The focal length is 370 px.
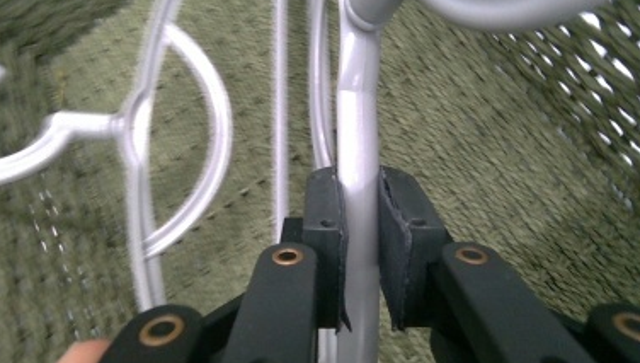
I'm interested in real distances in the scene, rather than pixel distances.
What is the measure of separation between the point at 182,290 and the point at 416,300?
175 mm

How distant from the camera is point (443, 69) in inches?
8.28

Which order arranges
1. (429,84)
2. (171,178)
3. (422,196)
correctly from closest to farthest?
(422,196) → (429,84) → (171,178)

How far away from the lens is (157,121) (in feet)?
0.803

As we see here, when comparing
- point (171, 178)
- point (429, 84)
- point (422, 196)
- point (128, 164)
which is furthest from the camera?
point (171, 178)

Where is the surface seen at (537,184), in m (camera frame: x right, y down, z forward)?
(0.111, 0.002, 0.189)

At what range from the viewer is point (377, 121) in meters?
0.099

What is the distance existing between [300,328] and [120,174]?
228 mm

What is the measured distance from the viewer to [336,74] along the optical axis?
22.3 cm

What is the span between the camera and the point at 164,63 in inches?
9.97

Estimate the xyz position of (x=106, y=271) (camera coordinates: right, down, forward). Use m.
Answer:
(-0.123, 0.052, 0.211)

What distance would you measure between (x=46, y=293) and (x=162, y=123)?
0.119m

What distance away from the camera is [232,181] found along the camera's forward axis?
0.735 feet

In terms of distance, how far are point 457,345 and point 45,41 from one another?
32.6cm

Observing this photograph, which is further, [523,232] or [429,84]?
[429,84]

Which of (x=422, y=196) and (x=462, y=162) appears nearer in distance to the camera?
(x=422, y=196)

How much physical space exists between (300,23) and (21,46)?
20.1 centimetres

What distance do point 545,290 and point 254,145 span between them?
17.3cm

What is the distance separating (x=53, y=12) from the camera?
25.2 centimetres

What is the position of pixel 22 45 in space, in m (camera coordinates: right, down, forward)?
(-0.211, -0.097, 0.259)

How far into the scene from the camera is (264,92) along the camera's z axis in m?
0.231

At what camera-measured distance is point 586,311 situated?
173 millimetres

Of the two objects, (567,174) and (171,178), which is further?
(171,178)
